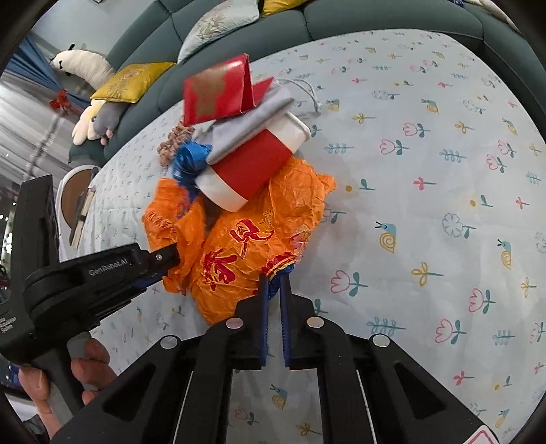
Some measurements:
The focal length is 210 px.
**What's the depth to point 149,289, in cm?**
21.4

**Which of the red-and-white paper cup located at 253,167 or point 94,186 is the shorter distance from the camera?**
red-and-white paper cup located at 253,167

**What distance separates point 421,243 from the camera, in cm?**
11.1

